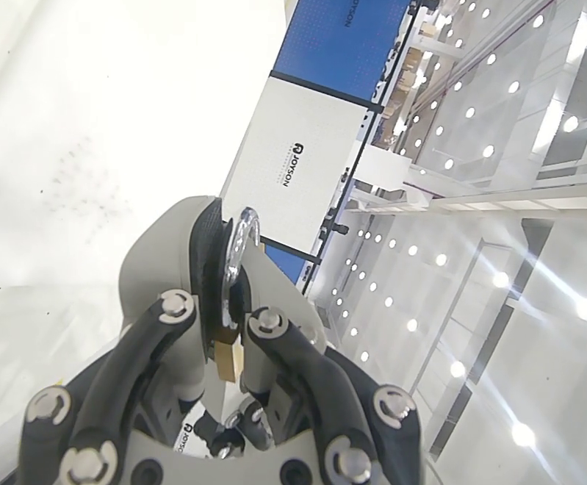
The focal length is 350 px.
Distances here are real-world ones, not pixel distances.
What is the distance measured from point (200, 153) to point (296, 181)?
2844mm

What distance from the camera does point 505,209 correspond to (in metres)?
8.117

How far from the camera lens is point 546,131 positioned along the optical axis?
6744mm

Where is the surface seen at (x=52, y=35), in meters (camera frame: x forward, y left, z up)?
(0.167, 0.131, 0.114)

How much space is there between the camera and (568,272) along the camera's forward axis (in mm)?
7234

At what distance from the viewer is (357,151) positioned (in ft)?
10.678

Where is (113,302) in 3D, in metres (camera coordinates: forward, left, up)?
(0.427, 0.233, -0.079)

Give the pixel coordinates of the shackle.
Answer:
(238,238)

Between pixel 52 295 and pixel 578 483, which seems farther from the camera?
pixel 578 483

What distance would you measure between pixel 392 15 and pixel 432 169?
621.2 centimetres

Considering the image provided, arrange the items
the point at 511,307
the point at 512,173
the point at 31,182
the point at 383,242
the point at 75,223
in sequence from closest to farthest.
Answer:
1. the point at 31,182
2. the point at 75,223
3. the point at 512,173
4. the point at 511,307
5. the point at 383,242

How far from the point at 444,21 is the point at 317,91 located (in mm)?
6255

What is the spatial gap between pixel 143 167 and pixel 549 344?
849.1 cm

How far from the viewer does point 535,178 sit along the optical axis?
703.5cm

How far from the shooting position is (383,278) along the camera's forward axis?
9.410 meters

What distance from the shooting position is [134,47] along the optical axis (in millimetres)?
242

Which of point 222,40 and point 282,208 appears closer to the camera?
point 222,40

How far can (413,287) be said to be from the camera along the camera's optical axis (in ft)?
29.928
